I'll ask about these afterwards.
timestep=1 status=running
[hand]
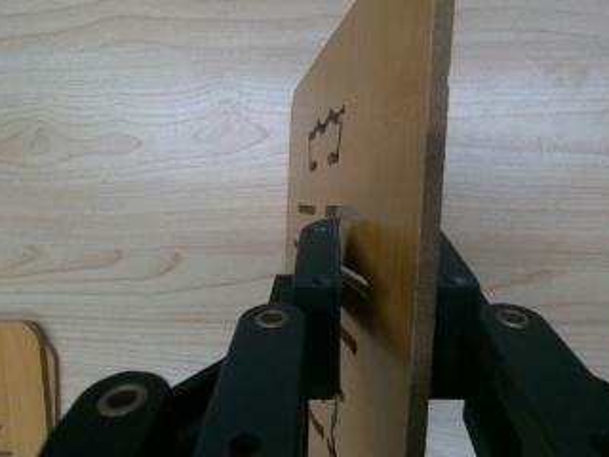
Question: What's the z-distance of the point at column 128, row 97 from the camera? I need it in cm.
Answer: 21.7 cm.

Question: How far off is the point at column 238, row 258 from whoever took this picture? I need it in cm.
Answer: 21.0 cm.

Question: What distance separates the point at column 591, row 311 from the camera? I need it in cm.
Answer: 17.6 cm.

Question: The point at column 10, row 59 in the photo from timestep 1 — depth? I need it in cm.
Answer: 23.0 cm.

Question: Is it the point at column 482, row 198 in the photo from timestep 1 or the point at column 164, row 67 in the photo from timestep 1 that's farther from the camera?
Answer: The point at column 164, row 67 in the photo from timestep 1.

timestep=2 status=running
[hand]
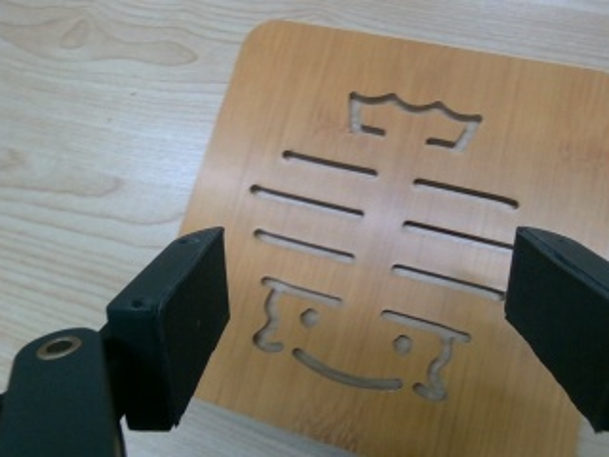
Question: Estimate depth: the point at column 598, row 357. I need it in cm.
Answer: 6.5 cm.

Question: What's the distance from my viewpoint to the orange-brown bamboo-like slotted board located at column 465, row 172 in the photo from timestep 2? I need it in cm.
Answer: 13.8 cm.

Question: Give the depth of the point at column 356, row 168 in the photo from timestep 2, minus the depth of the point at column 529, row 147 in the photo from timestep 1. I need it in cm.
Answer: -3.1 cm.

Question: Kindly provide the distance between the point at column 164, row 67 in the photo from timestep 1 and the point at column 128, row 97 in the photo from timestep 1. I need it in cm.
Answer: 2.5 cm.

